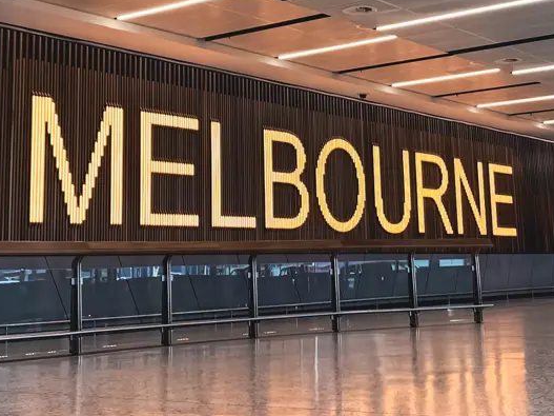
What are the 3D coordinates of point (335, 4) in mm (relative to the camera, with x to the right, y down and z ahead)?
(695, -2379, 9900)

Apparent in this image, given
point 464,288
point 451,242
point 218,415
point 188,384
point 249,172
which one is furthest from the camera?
point 464,288

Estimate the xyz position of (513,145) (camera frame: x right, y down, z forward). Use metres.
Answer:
(5.60, -1.47, 19.78)

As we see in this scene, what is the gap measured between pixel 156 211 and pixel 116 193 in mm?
715

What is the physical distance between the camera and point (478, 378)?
14.0 feet

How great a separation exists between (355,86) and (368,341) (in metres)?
7.89

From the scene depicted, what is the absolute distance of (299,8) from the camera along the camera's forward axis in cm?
1048

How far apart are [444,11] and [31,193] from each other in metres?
5.52

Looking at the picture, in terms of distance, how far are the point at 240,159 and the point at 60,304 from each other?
3.44 meters

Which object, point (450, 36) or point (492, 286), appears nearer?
point (450, 36)

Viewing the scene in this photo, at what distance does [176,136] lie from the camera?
40.7 feet

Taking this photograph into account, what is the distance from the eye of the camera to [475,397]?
357 cm

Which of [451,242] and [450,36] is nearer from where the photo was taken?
[451,242]

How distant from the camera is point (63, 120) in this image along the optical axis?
1109 cm

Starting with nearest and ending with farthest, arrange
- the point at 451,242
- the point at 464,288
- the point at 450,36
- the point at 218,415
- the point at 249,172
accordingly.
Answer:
1. the point at 218,415
2. the point at 451,242
3. the point at 450,36
4. the point at 249,172
5. the point at 464,288

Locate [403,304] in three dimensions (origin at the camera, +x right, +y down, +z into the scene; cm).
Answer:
(252, 193, 1682)

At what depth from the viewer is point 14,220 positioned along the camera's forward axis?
10469 millimetres

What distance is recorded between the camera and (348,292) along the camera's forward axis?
16.2m

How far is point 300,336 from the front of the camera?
8.57 m

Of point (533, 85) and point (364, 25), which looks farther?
point (533, 85)

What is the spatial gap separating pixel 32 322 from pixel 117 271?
5.52 feet

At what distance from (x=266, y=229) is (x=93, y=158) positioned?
329 centimetres

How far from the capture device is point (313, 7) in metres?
10.0
